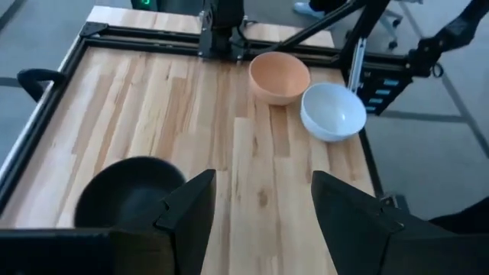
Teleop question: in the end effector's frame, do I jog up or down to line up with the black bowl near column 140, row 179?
down
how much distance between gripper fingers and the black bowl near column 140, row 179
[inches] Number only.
13.1
